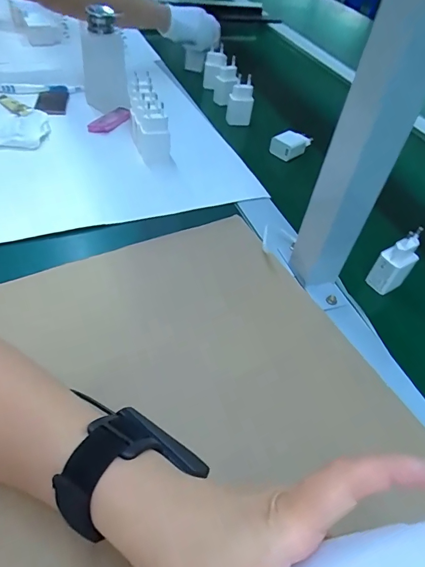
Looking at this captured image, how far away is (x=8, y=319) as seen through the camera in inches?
15.39

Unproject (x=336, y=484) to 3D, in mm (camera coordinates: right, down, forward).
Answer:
(50, 82, 160)

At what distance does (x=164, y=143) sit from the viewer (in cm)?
55.2

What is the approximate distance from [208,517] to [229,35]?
4.379 feet

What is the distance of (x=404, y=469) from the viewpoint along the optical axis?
6.05 inches

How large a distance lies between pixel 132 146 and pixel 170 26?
0.34m

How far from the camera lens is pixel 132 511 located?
18.2 cm

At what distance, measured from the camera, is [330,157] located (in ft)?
1.14

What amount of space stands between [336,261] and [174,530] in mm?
306

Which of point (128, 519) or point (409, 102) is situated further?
point (409, 102)

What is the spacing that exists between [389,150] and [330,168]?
0.161 ft

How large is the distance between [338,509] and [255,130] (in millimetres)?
682

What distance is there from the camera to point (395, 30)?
0.27 metres

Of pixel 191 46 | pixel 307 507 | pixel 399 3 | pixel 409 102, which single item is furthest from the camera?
pixel 191 46

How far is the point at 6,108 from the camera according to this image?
1.996 ft

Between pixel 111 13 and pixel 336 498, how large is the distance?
2.213 feet

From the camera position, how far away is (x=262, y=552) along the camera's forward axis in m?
0.16

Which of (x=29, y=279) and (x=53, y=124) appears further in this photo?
(x=53, y=124)

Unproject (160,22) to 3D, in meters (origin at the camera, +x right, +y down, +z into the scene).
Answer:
(-0.097, -0.485, 0.733)

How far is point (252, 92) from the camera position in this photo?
679mm

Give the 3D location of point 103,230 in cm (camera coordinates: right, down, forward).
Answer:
(-12.6, -6.2, 45.7)

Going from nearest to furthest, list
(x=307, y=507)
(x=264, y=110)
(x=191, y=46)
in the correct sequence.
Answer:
(x=307, y=507)
(x=264, y=110)
(x=191, y=46)

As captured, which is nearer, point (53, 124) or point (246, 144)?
point (53, 124)
